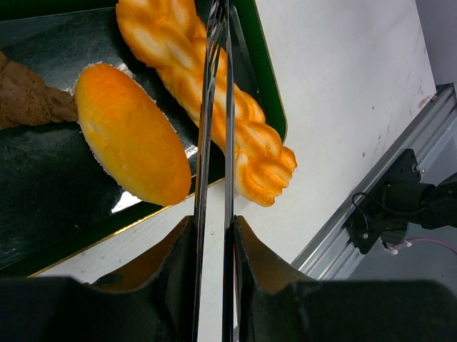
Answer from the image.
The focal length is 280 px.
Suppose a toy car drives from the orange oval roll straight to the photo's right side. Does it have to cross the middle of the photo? yes
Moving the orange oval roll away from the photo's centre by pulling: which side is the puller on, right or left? left
